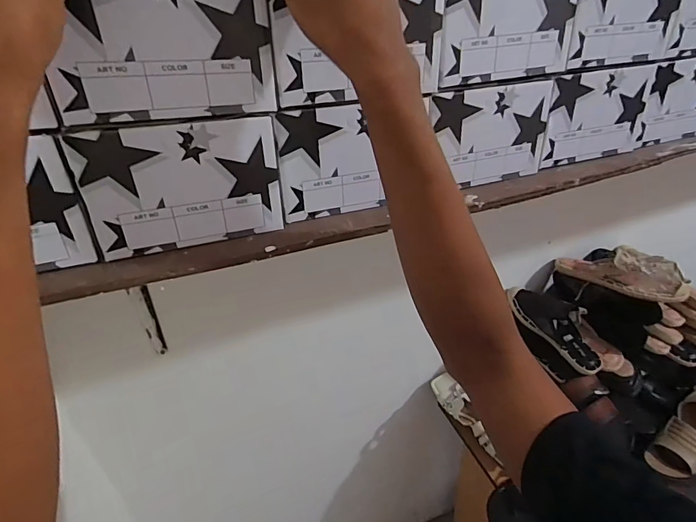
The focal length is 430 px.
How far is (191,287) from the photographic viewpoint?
1.573 meters

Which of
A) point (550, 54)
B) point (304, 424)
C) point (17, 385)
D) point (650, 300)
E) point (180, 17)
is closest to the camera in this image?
point (17, 385)

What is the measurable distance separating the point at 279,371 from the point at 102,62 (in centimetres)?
144.6

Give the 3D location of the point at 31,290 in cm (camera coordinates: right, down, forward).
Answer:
(-16.6, 1.6, 23.5)

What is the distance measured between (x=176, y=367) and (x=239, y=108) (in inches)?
54.51

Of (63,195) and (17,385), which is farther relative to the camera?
(63,195)

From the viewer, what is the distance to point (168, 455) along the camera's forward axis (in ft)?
4.657

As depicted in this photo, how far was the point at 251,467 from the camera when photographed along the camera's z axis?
1519 millimetres

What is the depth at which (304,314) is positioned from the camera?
1644 mm

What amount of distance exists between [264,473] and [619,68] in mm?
1552

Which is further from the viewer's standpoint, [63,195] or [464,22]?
[464,22]

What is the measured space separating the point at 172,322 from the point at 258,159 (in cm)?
134.9

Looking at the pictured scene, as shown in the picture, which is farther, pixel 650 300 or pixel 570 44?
pixel 650 300

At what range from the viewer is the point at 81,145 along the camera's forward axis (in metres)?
0.309

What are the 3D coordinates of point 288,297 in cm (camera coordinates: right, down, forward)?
(-22.1, 14.2, 164.1)

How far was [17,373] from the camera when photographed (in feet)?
0.752

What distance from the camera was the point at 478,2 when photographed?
366mm

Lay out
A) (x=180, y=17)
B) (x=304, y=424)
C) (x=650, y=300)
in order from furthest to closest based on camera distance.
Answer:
(x=304, y=424) → (x=650, y=300) → (x=180, y=17)

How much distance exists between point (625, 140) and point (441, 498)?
1.414m

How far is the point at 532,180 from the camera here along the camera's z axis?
0.467 meters

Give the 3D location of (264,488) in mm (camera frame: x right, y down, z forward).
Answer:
(-291, 796, 1502)

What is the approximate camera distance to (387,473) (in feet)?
5.119

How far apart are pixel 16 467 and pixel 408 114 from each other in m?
0.289
